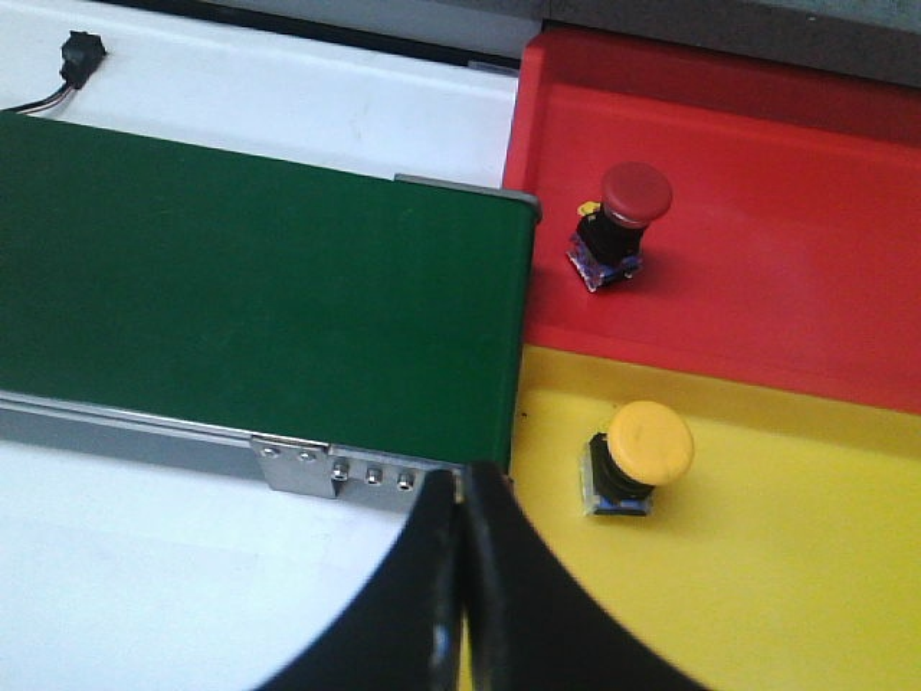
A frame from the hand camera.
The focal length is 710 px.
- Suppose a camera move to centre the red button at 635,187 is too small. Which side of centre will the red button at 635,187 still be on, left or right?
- Right.
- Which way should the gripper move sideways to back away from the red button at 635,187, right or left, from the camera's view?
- Left.
